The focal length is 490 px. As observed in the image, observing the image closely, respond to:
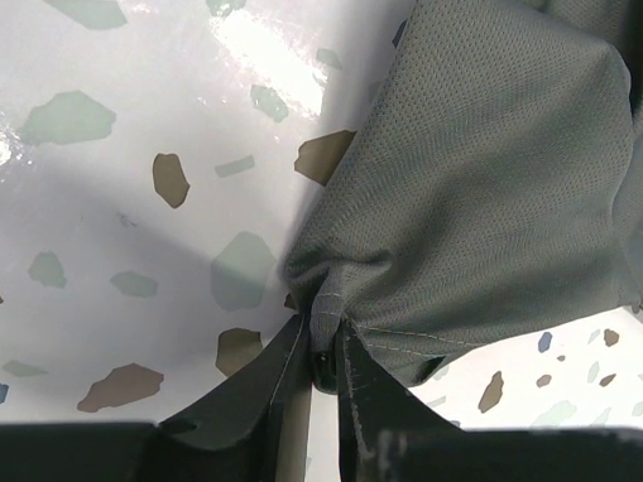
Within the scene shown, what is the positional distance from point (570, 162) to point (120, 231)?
0.444 ft

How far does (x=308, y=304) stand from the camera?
15.0 centimetres

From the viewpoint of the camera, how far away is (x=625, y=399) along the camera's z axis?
0.779ft

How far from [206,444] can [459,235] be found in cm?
11.1

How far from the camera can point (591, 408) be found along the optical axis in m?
0.229

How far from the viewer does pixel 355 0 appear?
0.419 feet

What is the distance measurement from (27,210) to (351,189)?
0.264 ft

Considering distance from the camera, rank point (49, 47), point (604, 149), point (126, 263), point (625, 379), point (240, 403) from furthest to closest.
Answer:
1. point (625, 379)
2. point (604, 149)
3. point (126, 263)
4. point (49, 47)
5. point (240, 403)

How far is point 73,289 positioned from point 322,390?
75 mm

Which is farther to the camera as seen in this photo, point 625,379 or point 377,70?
point 625,379

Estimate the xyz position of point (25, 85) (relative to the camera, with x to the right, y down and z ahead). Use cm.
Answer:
(-6.4, -3.4, 10.9)

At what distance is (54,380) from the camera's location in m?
0.133

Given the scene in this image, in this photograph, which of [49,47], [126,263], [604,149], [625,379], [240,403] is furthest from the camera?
[625,379]

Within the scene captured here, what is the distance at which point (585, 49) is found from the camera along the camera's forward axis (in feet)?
0.467

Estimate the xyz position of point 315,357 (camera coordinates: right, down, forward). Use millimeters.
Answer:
(-2, 34, 143)

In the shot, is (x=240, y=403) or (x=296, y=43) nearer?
(x=240, y=403)

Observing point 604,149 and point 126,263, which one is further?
point 604,149

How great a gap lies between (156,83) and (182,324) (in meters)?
0.065

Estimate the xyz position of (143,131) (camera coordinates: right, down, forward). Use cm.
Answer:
(-4.3, -2.6, 12.1)

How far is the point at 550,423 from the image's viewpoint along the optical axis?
0.221 metres

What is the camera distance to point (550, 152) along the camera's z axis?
0.153 m

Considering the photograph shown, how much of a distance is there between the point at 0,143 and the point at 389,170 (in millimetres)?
95

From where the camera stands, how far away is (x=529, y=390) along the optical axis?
0.208m
